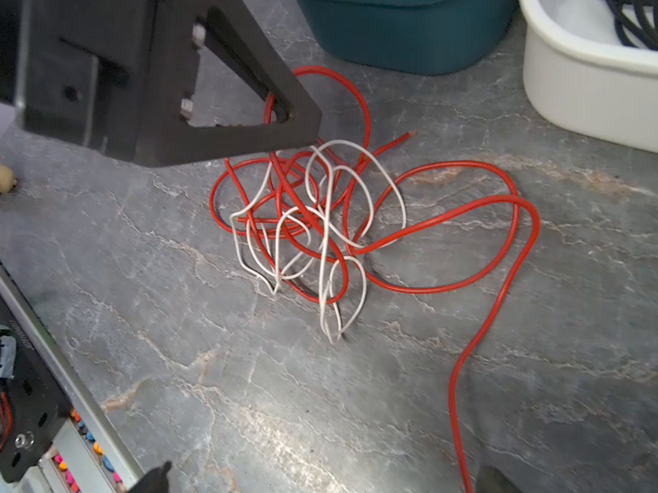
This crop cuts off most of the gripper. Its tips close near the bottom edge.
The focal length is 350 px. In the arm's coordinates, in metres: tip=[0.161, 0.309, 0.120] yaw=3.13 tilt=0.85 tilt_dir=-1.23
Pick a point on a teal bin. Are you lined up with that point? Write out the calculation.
Teal bin: pixel (419, 29)
Spot straight below the gripper: (391, 447)
Offset right in the image ≈ 0.039 m
Offset up in the image ≈ 0.210 m
Image right, in the arm's axes = (cos(yaw), sin(yaw)) = (cos(3.13), sin(3.13)) = (-1.000, 0.012)
Image up, in the arm's axes = (-sin(yaw), cos(yaw)) = (-0.012, -1.000)
Move = offset right * image right + offset up * image up = 0.039 * (-1.000, 0.012) + 0.210 * (-0.012, -1.000) = (-0.042, -0.210) m
New position = tip + move = (0.161, 0.309) + (-0.042, -0.210) = (0.119, 0.099) m
Distance to move = sqrt((-0.042)^2 + (-0.210)^2) = 0.214 m
Lined up (within 0.02 m)? 0.214 >= 0.02, so no
